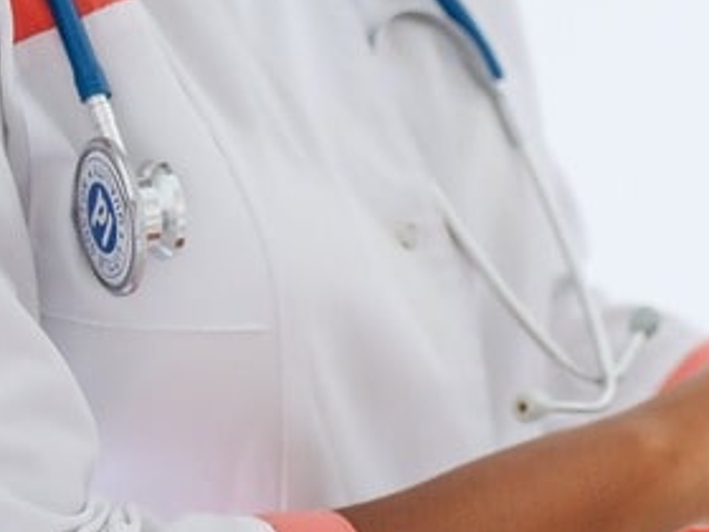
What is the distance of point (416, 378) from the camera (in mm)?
962

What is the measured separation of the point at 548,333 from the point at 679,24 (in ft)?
1.99

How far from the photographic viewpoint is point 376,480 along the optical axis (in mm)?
957

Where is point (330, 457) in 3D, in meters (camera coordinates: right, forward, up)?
(-0.01, 0.93, -0.07)

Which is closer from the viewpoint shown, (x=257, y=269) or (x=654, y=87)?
(x=257, y=269)

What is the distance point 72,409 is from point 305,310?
14 cm

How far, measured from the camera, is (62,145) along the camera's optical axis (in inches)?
33.0

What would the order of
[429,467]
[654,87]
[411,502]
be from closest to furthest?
1. [411,502]
2. [429,467]
3. [654,87]

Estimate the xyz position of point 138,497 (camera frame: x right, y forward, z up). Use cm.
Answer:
(-8, 89, -8)

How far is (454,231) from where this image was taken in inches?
40.3

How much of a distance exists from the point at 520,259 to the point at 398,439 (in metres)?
0.17

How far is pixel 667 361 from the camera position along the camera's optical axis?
3.86ft

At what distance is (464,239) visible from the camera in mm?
1018

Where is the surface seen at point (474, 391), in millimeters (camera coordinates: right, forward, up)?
(50, 1016, -52)

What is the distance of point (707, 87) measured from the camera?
5.55ft

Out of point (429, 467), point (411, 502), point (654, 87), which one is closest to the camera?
point (411, 502)

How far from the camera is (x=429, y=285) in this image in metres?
1.00

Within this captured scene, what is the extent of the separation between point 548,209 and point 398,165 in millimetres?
113

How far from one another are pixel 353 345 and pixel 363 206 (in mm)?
64

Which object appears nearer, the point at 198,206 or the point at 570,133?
the point at 198,206

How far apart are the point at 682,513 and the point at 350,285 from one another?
16cm

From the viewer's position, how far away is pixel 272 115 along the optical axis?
0.93 meters

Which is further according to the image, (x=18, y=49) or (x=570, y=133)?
(x=570, y=133)
